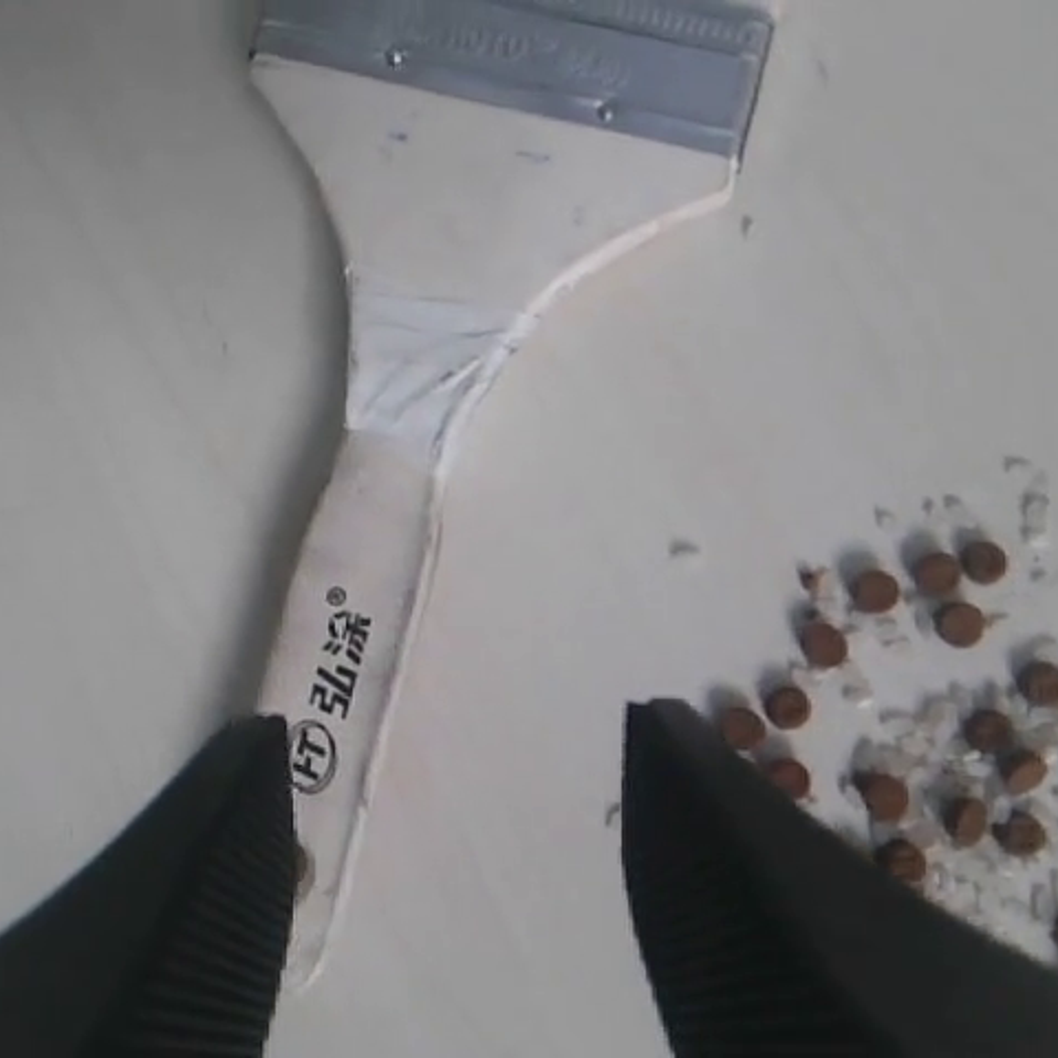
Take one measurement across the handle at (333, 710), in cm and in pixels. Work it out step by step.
Real span: about 2.2 cm
Edge pixels: (262, 693), (382, 722)
Span in the image = sqrt((382 - 262)^2 + (722 - 693)^2) = 123 px
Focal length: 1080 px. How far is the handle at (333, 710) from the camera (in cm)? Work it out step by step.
Depth = focal length * real span / span in the image = 1080 * 2.2 / 123 = 19.3 cm
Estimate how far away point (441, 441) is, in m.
0.20
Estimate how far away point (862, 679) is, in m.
0.20
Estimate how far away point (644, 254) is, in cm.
20.6
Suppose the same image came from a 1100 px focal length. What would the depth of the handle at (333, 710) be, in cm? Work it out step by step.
Depth = focal length * real span / span in the image = 1100 * 2.2 / 123 = 19.7 cm
